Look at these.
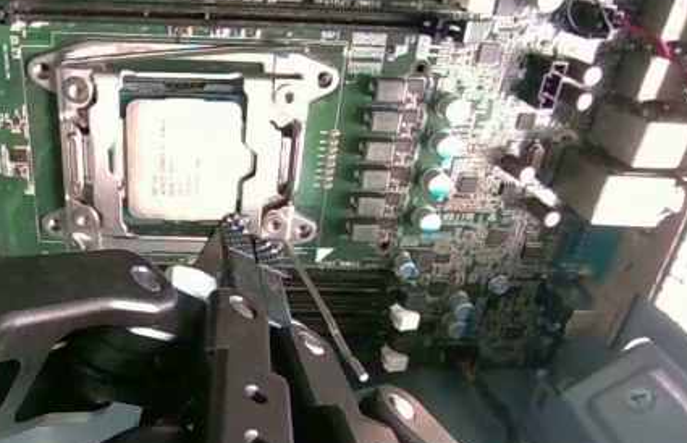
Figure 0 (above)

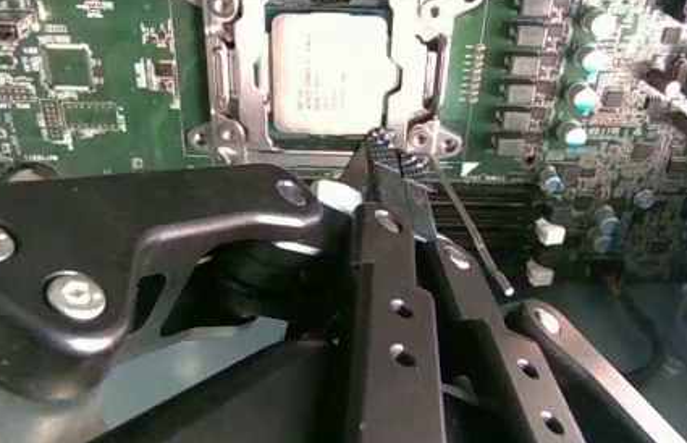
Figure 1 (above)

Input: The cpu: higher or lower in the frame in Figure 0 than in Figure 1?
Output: lower
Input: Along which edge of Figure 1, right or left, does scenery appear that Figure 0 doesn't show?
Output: left
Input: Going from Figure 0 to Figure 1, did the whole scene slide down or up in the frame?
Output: up
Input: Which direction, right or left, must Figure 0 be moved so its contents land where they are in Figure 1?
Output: right
